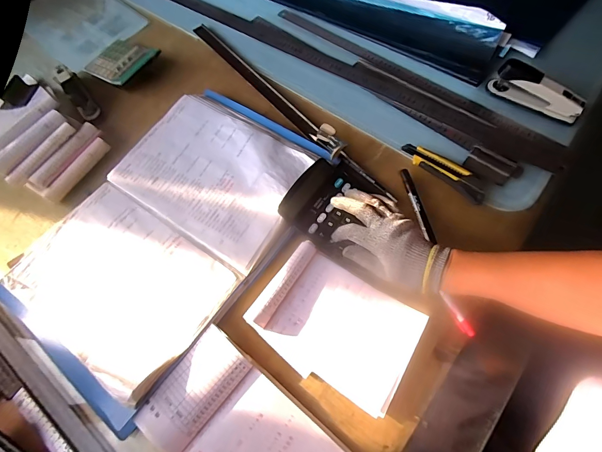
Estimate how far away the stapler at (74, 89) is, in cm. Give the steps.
Opposite edges: (56, 66), (96, 119)
Actual span ~ 12.9 cm
Span in the image = sqrt((96 - 56)**2 + (119 - 66)**2) = 66 px
Focal length ~ 340 px
Distance from the camera = focal length * actual span / span in the image = 340 * 12.9 / 66 = 66.5 cm
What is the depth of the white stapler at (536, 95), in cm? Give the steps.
Opposite edges: (496, 72), (582, 112)
Actual span ~ 16.1 cm
Span in the image = sqrt((582 - 496)**2 + (112 - 72)**2) = 95 px
Distance from the camera = focal length * actual span / span in the image = 340 * 16.1 / 95 = 57.6 cm
